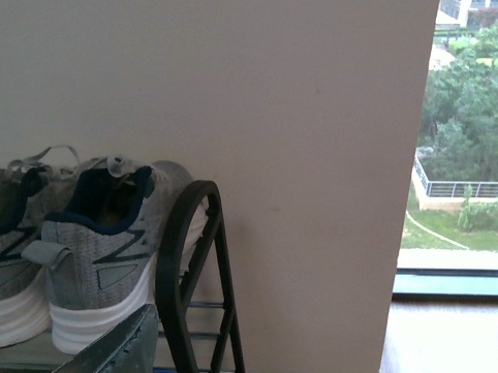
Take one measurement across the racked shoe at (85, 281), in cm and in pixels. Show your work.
Real size: about 14.8 cm
Opposite edges: (63, 350), (125, 161)
Size in pixels = sqrt((125 - 63)^2 + (350 - 161)^2) = 199 px
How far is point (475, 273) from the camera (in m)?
1.03
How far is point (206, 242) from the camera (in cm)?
42.5
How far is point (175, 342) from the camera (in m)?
0.34
